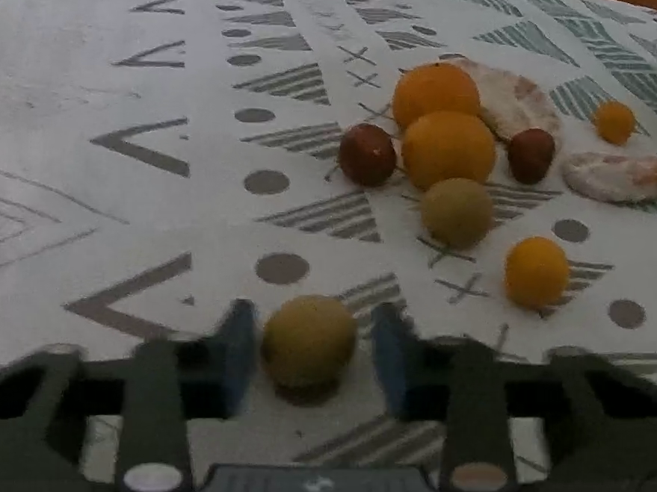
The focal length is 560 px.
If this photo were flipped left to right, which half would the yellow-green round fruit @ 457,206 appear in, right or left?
left
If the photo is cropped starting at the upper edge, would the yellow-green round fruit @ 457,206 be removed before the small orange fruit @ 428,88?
no
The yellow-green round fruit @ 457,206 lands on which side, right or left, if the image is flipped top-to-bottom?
right
